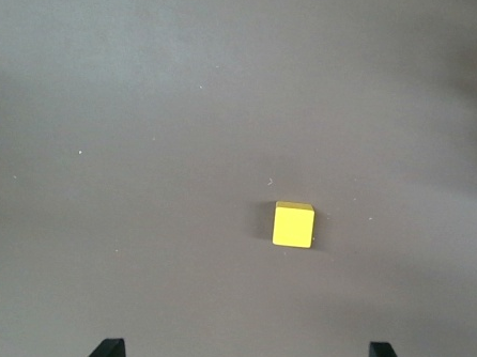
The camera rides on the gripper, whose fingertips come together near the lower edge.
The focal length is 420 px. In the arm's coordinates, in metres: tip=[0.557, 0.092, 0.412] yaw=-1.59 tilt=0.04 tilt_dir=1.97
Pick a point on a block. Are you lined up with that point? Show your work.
Block: at (293, 220)
Going straight down, the gripper lands at: (277, 209)
Error right in the picture: about 0.020 m
Error up in the picture: about -0.015 m
Picture right, in the arm's axes = (cos(yaw), sin(yaw)) = (cos(-1.59), sin(-1.59)) = (-0.019, -1.000)
Picture up, in the arm's axes = (-sin(yaw), cos(yaw)) = (1.000, -0.019)
Move = error right * picture right + error up * picture up = 0.020 * (-0.019, -1.000) + (-0.015) * (1.000, -0.019) = (-0.015, -0.020) m
New position = tip + move = (0.557, 0.092) + (-0.015, -0.020) = (0.542, 0.072) m
Length of the move = sqrt((-0.015)^2 + (-0.020)^2) = 0.025 m
Lined up (within 0.02 m)? 0.025 >= 0.02, so no
